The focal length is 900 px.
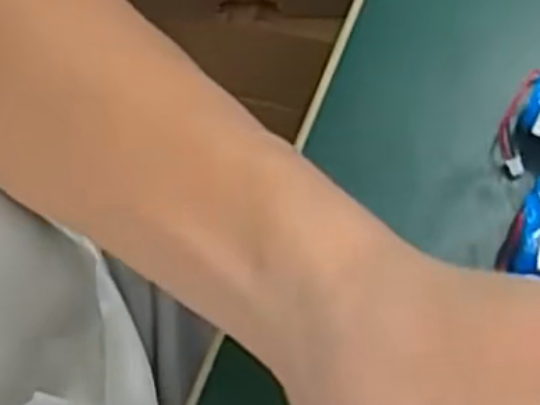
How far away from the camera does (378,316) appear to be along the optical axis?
17.9cm

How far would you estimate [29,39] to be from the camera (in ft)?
0.94

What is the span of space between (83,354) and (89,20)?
0.19 m

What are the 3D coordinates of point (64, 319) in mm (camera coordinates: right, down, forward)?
(-90, 52, 406)

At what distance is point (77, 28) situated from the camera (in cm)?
28.6

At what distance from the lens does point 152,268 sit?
0.27m

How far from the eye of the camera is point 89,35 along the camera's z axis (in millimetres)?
283

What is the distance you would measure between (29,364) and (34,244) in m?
0.05

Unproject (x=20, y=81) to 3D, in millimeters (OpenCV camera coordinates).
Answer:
(-79, -39, 291)

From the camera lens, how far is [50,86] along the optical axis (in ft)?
0.93

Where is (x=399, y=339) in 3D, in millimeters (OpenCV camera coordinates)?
(25, 26, 172)

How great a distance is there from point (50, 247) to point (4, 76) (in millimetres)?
114

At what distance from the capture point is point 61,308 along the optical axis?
403 mm

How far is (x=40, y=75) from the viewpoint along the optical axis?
28.6 cm

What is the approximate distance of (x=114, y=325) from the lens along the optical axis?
1.549ft

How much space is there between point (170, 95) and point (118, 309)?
0.24 metres

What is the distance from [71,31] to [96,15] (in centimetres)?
1.4
